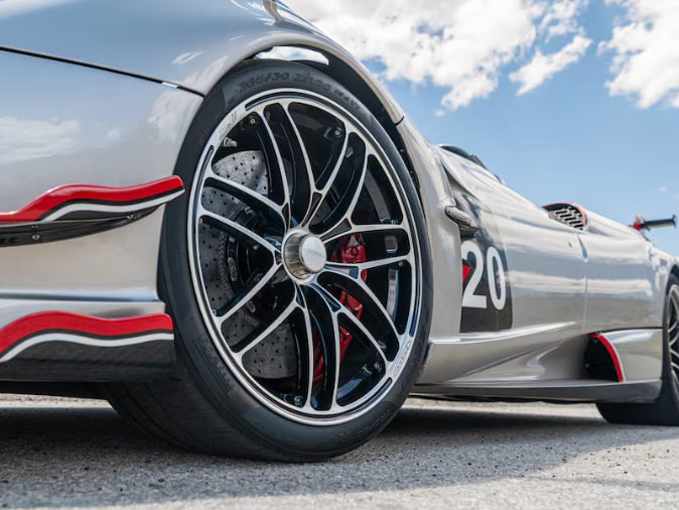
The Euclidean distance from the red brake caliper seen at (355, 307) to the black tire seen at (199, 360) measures 0.49 metres.
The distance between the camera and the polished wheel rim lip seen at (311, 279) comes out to 1.74 metres.
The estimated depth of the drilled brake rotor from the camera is 1.73 metres.
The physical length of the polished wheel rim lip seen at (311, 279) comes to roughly 0.55 metres.
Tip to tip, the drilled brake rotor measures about 0.37 metres.
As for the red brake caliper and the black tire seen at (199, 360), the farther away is the red brake caliper.
